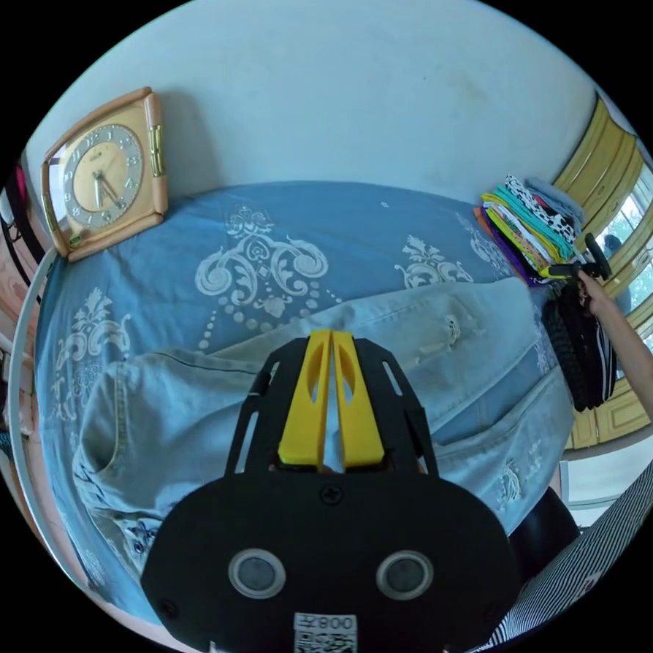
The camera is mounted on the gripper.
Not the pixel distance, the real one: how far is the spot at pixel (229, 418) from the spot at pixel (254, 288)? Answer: 24.6 centimetres
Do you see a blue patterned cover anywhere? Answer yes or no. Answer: yes
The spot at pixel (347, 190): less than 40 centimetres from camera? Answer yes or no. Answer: no
